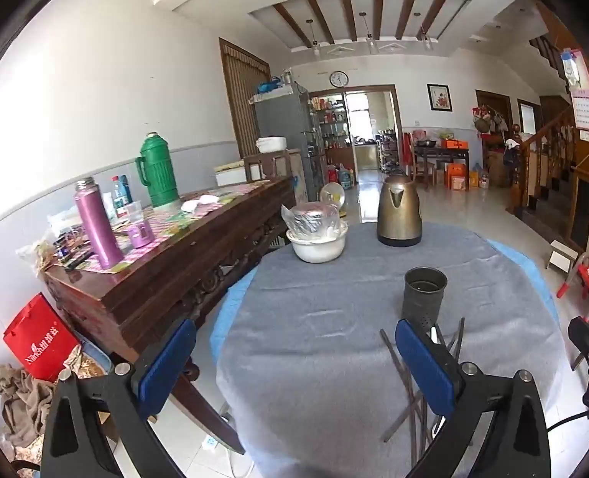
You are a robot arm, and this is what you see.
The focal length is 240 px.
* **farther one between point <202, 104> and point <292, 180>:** Point <202, 104>.
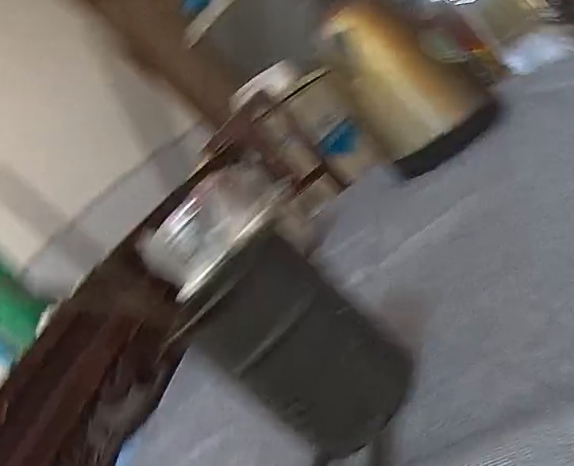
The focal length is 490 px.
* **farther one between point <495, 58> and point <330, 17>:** Point <495, 58>.
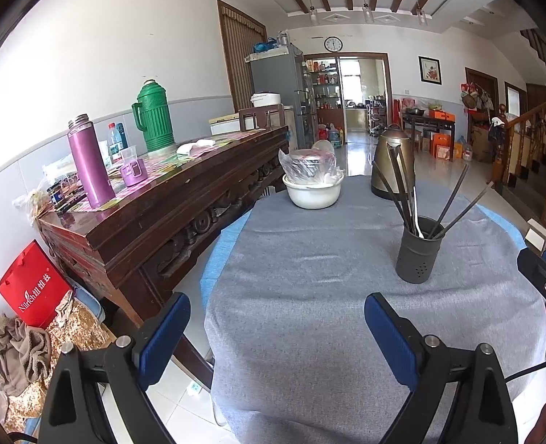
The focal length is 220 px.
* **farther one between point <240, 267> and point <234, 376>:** Point <240, 267>.
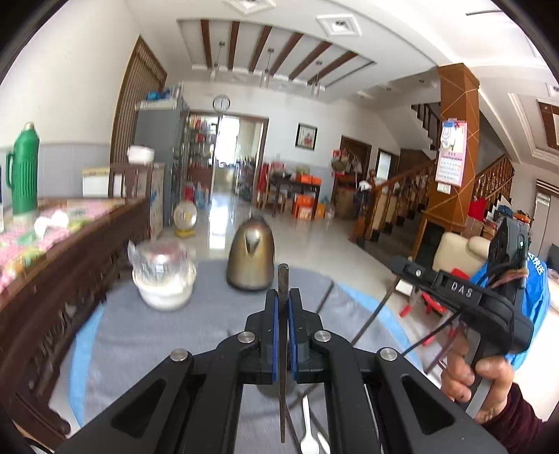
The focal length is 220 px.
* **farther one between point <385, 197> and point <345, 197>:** Point <345, 197>.
